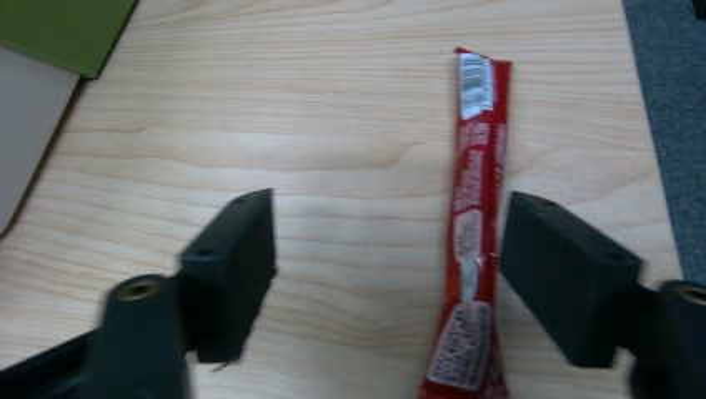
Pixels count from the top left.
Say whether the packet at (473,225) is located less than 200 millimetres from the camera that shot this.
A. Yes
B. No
A. Yes
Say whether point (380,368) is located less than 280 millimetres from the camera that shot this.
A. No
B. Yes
B. Yes
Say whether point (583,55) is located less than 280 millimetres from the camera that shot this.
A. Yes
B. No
A. Yes
